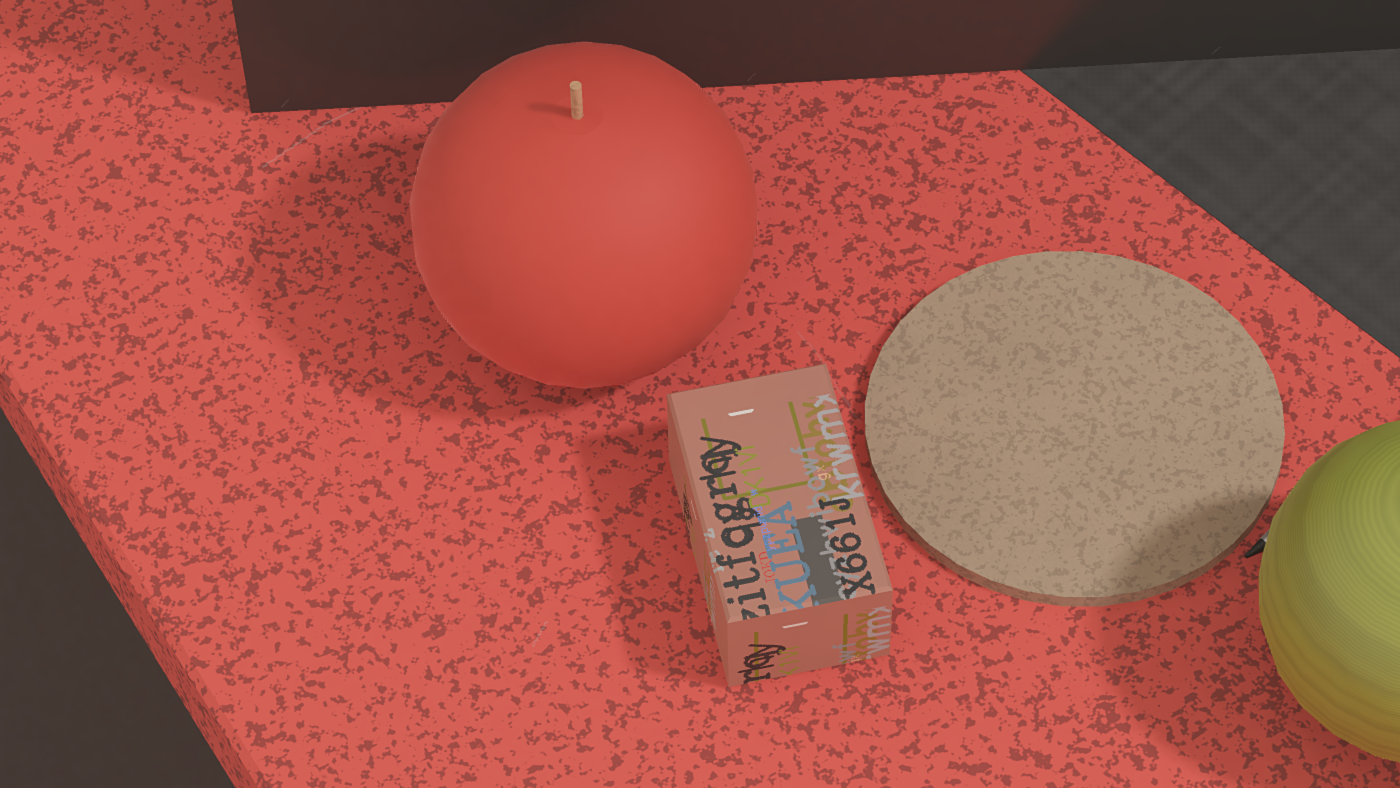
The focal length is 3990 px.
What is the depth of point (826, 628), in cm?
85.1
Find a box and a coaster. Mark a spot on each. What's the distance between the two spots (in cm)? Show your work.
Box: at (779, 525), depth ≈ 85.3 cm
Coaster: at (1074, 428), depth ≈ 89.5 cm
Gap across the image ≈ 7.0 cm
Depth gap = 89.5 - 85.3 = 4.2 cm
Distance = √(gap across the image² + depth gap²) = √(7.0² + 4.2²) = 8.2 cm
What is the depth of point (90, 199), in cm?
94.2
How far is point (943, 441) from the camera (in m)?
0.894
